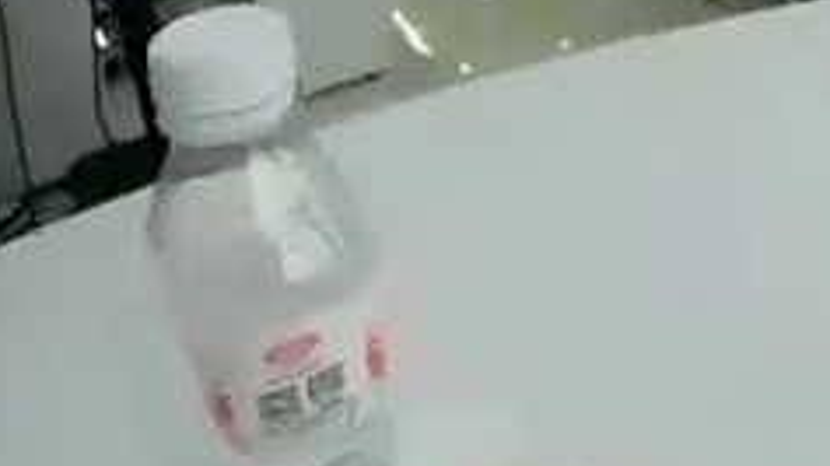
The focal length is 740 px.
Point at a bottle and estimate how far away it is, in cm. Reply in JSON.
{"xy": [260, 236], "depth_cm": 16.1}
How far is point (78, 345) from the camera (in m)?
0.305
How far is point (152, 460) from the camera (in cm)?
26.3
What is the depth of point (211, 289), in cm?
16.3
